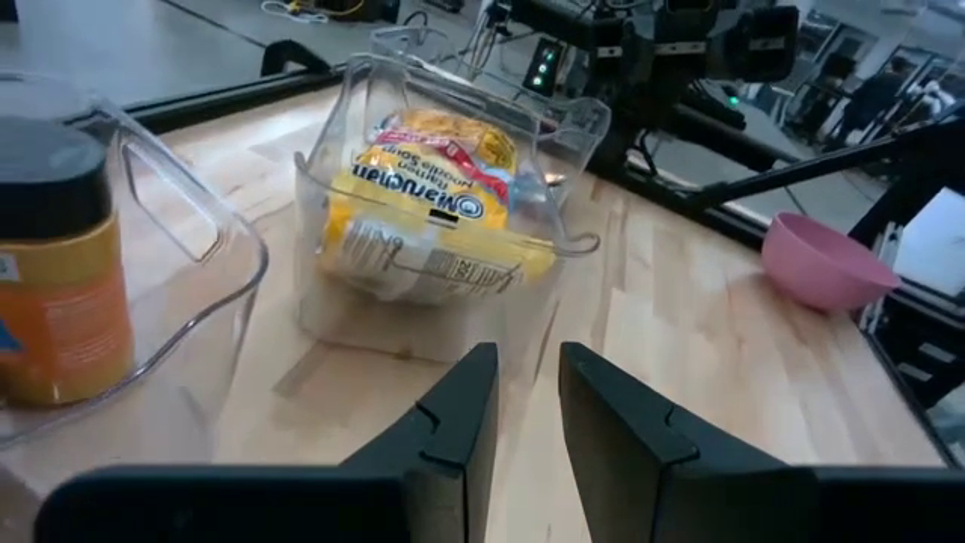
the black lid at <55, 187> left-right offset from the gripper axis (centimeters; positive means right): -14.9
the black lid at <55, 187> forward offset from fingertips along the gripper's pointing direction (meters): 0.058
